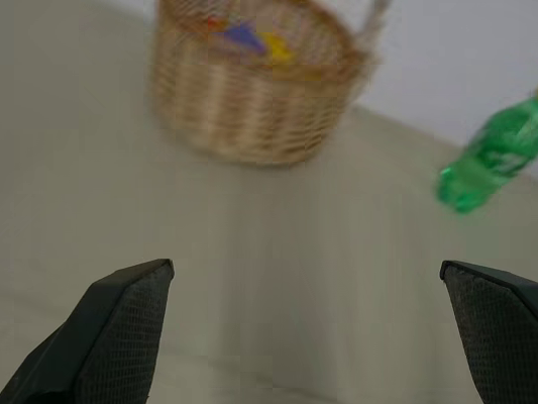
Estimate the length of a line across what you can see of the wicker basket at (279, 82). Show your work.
Actual size ≈ 19.9 cm
Opposite edges: (153, 82), (364, 82)
Apparent size = 364 − 153 = 211 px
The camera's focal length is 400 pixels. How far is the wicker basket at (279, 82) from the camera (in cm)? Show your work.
Distance from the camera = focal length × actual size ÷ apparent size = 400 × 19.9 ÷ 211 = 37.7 cm
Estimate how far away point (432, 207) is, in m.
0.451
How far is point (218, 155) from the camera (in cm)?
39.0
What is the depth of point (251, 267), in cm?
32.9
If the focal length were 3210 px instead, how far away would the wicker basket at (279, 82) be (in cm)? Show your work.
Distance from the camera = focal length × actual size ÷ apparent size = 3210 × 19.9 ÷ 211 = 302.7 cm
